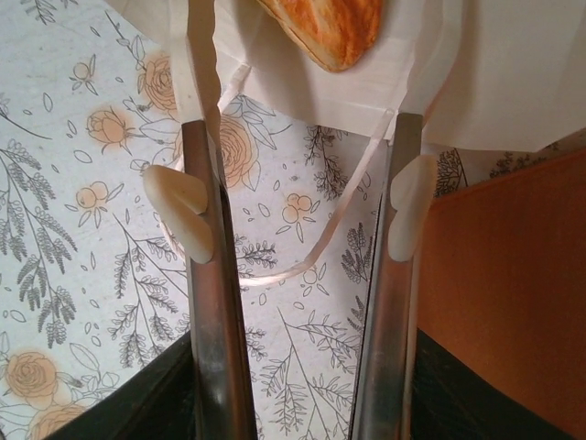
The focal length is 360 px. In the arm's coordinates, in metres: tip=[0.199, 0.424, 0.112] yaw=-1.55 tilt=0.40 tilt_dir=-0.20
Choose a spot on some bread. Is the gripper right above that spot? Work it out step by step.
Bread: pixel (334, 31)
Spot straight below the gripper: (283, 266)
Error right in the picture ~ 0.023 m
Error up in the picture ~ 0.110 m
Picture right, in the arm's axes = (cos(yaw), sin(yaw)) = (cos(-1.55), sin(-1.55)) = (0.021, -1.000)
Picture up, in the arm's axes = (-sin(yaw), cos(yaw)) = (1.000, 0.021)
Move = error right * picture right + error up * picture up = 0.023 * (0.021, -1.000) + 0.110 * (1.000, 0.021) = (0.110, -0.021) m
Target = tip + move = (0.199, 0.424) + (0.110, -0.021) = (0.309, 0.403) m
Length of the move = sqrt(0.110**2 + (-0.021)**2) = 0.112 m
Lined up (within 0.02 m)? 0.112 >= 0.02, so no
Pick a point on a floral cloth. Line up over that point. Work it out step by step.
Floral cloth: pixel (94, 284)
Spot straight below the gripper: (283, 266)
Error right in the picture ~ -0.101 m
Error up in the picture ~ -0.006 m
Picture right, in the arm's axes = (cos(yaw), sin(yaw)) = (cos(-1.55), sin(-1.55)) = (0.021, -1.000)
Picture up, in the arm's axes = (-sin(yaw), cos(yaw)) = (1.000, 0.021)
Move = error right * picture right + error up * picture up = -0.101 * (0.021, -1.000) + (-0.006) * (1.000, 0.021) = (-0.008, 0.101) m
Target = tip + move = (0.199, 0.424) + (-0.008, 0.101) = (0.191, 0.525) m
Length of the move = sqrt((-0.008)**2 + 0.101**2) = 0.101 m
Lined up before moving (within 0.02 m)? 0.101 >= 0.02, so no
